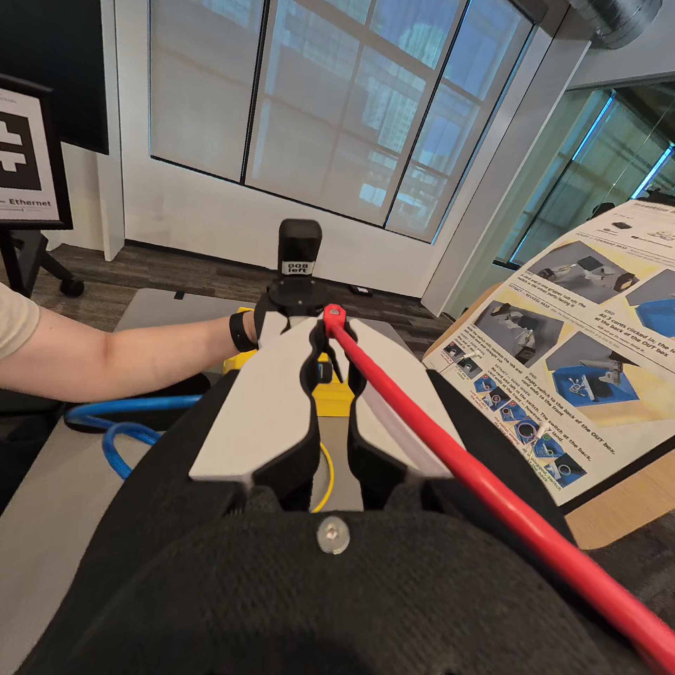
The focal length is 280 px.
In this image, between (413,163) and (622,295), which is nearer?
(622,295)

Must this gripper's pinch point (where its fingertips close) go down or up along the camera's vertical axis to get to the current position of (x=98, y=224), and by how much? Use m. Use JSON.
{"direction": "up", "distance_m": 0.865}

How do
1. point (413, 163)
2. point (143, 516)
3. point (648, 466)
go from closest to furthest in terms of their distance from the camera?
point (143, 516) → point (648, 466) → point (413, 163)

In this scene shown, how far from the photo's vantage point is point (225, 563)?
47 mm

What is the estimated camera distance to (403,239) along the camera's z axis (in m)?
3.312

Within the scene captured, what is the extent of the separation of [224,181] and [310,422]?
2.953m

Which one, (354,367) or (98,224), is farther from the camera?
(98,224)

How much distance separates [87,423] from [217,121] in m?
2.753

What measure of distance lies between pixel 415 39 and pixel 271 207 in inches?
72.50

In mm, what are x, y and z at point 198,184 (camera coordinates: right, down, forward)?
(-1199, -1317, 2436)

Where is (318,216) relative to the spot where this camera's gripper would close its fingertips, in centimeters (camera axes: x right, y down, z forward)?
(-19.4, -123.2, 274.2)

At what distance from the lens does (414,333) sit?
2.936 m

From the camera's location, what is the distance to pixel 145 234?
2519mm

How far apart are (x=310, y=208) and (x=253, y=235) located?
0.626 m

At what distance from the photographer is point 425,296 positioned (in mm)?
3808

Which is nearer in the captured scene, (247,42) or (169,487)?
(169,487)

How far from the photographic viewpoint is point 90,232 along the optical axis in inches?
86.48

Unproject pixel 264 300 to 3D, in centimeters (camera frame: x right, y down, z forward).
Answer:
(-8.7, -4.4, 33.6)

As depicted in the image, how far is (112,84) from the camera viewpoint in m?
1.919

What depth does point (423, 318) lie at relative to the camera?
11.136 feet

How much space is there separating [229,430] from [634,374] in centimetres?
44.6

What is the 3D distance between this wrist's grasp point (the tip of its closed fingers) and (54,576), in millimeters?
376

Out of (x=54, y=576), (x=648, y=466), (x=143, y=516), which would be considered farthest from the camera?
(x=648, y=466)

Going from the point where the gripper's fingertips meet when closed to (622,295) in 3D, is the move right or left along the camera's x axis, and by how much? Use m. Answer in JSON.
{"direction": "right", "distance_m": 0.371}

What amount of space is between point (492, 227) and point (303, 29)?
2570 millimetres

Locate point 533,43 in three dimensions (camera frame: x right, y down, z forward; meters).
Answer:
(1.786, -2.688, 2.585)

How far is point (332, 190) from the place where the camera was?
9.364 ft
